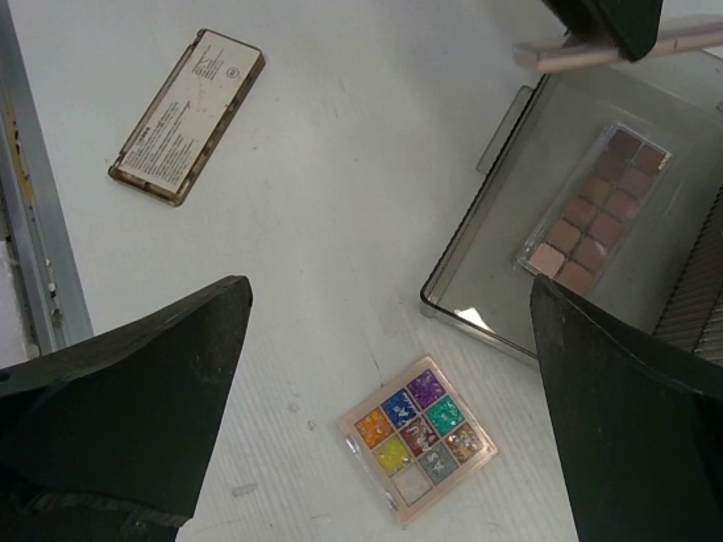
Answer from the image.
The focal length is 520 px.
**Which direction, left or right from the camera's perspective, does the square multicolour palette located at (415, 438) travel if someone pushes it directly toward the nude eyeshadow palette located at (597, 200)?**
right

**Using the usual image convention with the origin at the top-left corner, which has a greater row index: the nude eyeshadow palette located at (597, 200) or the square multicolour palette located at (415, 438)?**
the square multicolour palette

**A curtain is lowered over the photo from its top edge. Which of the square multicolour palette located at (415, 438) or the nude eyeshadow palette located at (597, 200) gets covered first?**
the nude eyeshadow palette

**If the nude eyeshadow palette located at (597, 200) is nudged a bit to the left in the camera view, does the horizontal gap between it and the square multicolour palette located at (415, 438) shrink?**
yes

